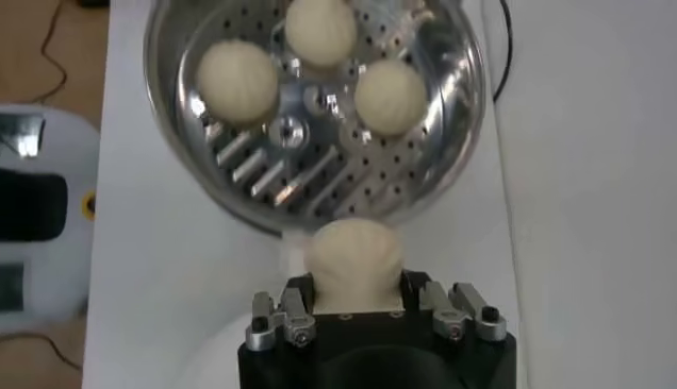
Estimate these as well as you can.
Prompt: Next: the spot at pixel [275, 182] or the spot at pixel [574, 264], which is closer to the camera? Format: JSON
Response: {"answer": "spot at pixel [275, 182]"}

Prompt: depth from camera for the spot at pixel [603, 281]
(in metres) Format: JSON
Response: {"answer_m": 0.582}

Prompt: what depth is the spot at pixel [616, 362] at
(in metres) Format: JSON
Response: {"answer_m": 0.557}

Prompt: please estimate depth for the spot at pixel [217, 357]
(in metres) Format: JSON
Response: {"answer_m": 0.429}

